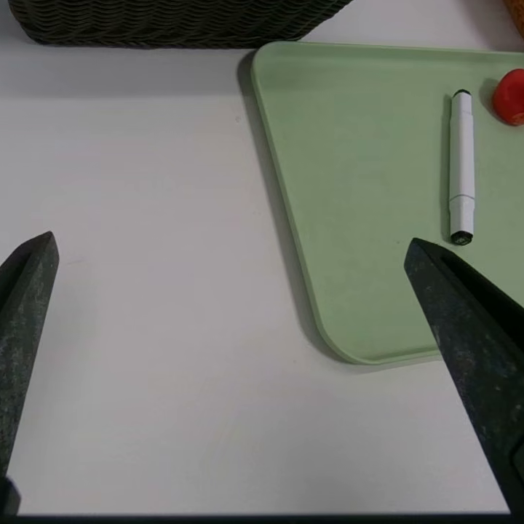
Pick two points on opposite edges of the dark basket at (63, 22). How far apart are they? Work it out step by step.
Physical span ≈ 22.7 cm
Opposite edges: (20, 24), (319, 24)
Apparent span = 319 - 20 = 299 px
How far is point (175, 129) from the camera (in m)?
0.346
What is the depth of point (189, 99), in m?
0.360
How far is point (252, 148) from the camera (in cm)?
35.5
